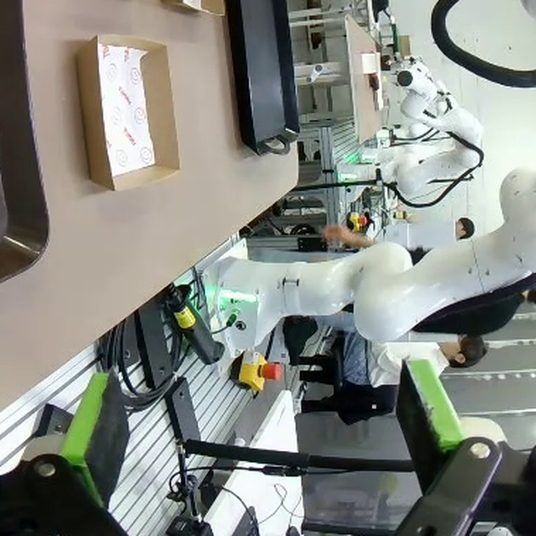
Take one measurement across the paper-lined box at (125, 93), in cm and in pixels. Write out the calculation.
True size: about 15.8 cm
Endpoints: (119, 36), (137, 185)
Size in the image = sqrt((137 - 119)^2 + (185 - 36)^2) = 150 px
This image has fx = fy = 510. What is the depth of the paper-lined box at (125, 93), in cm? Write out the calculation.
Depth = focal length * true size / size in the image = 510 * 15.8 / 150 = 53.7 cm
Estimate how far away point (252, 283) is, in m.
1.048
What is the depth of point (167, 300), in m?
0.854
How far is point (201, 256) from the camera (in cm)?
67.2
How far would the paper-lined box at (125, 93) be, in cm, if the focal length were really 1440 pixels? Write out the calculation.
Depth = focal length * true size / size in the image = 1440 * 15.8 / 150 = 151.7 cm
